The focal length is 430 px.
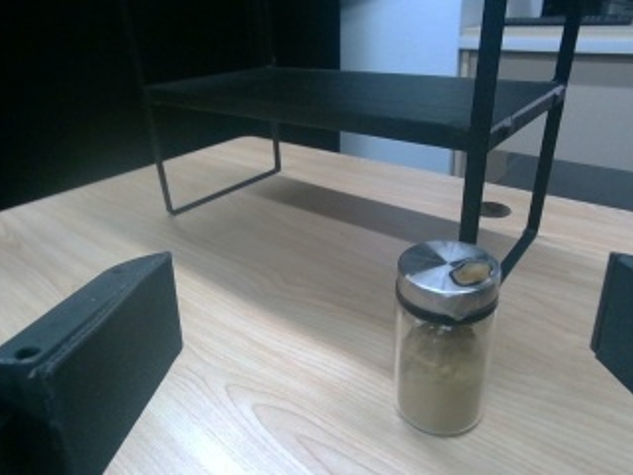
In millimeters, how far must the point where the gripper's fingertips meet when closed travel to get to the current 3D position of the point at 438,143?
247

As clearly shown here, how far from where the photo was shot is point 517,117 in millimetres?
343

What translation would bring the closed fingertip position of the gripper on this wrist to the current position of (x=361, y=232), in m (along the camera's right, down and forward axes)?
(0.046, -0.016, 0.486)

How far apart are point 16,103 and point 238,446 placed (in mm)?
1009

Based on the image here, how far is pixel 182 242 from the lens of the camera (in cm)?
60.6

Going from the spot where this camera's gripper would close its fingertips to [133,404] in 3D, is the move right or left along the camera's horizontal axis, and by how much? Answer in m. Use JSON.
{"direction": "left", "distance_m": 0.049}

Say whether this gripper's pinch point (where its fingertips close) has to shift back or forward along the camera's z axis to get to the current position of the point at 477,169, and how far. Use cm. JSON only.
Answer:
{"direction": "forward", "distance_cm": 21.0}

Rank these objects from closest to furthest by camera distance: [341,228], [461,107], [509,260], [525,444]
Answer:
[525,444] → [461,107] → [509,260] → [341,228]

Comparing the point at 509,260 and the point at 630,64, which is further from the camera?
the point at 630,64

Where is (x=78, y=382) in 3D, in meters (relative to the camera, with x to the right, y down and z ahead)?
(-0.034, 0.021, 0.064)

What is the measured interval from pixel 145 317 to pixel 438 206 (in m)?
0.617

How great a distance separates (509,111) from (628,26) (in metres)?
1.583

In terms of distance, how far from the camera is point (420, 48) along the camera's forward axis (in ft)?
5.662

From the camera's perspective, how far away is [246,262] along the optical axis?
1.797 ft

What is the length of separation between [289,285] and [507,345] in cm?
23.8

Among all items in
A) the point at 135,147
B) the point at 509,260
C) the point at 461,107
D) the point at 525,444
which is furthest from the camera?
the point at 135,147

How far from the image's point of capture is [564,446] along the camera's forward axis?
0.291 meters

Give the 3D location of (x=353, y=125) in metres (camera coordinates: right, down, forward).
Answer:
(0.033, -0.099, 0.381)

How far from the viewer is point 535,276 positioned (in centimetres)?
47.3

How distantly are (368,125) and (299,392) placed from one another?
0.765ft

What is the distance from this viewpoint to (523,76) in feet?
5.000

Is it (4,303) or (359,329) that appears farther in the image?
(4,303)

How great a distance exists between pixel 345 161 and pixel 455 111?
522mm

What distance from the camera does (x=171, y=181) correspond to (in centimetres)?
83.1

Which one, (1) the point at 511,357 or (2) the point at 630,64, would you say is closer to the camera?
(1) the point at 511,357

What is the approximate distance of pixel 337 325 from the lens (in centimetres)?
42.7

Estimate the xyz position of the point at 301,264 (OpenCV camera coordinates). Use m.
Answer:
(-0.017, 0.033, 0.535)
